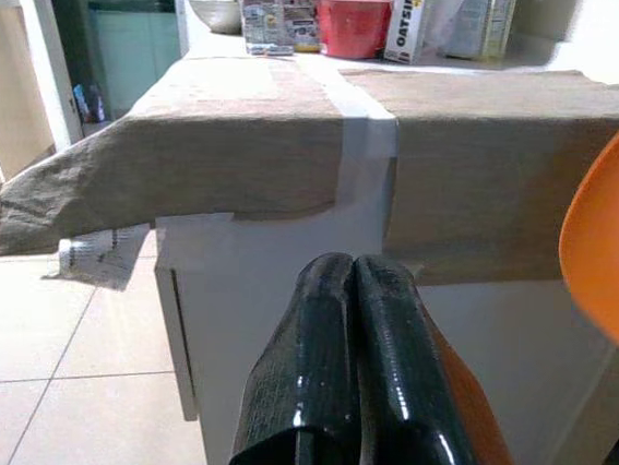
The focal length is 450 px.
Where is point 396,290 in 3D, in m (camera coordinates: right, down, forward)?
(0.015, 0.010, 0.077)

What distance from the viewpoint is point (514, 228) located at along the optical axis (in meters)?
0.430

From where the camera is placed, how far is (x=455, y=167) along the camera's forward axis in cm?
39.1

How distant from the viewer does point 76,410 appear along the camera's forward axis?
0.975m

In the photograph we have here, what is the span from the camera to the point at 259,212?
1.266 feet

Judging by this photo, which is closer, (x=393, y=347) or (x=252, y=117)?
(x=393, y=347)

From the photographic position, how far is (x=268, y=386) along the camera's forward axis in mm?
63

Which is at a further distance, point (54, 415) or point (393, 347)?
point (54, 415)

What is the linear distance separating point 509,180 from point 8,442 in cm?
106.7

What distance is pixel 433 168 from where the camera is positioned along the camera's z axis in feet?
1.280

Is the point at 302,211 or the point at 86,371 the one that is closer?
the point at 302,211

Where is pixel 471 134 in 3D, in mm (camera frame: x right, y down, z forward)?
(137, -83, 378)

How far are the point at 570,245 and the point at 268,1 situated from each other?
0.570 m

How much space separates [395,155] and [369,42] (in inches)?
13.36

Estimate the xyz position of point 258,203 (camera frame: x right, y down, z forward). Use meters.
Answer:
(-0.044, -0.025, 0.381)

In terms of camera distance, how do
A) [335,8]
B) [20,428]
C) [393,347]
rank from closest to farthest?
[393,347]
[335,8]
[20,428]

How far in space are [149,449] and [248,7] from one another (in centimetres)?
85.5

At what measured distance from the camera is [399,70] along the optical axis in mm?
594

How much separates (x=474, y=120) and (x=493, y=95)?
0.309ft

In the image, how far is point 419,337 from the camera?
2.59 inches

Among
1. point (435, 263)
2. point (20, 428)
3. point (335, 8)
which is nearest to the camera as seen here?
point (435, 263)

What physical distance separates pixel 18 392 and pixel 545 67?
4.039ft

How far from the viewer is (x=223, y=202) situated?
37.7cm
